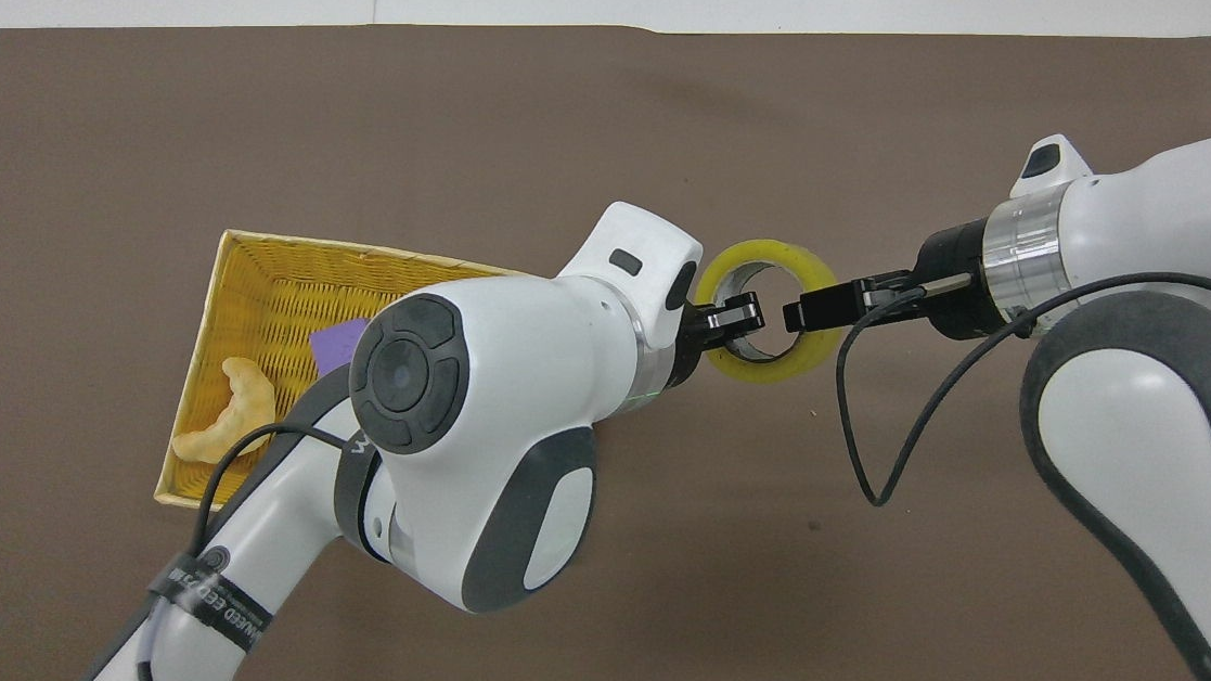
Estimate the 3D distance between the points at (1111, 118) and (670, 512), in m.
0.73
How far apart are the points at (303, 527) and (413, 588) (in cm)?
46.1
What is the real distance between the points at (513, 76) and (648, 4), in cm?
19.3
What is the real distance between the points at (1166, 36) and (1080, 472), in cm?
87.4
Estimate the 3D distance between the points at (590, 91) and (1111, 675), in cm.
90.7
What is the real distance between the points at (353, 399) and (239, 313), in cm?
59.6
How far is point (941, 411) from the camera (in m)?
0.86
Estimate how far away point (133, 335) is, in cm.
86.4
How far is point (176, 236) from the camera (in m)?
0.89
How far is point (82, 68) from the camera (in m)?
0.93
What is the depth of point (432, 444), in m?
0.33
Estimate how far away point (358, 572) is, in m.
0.82
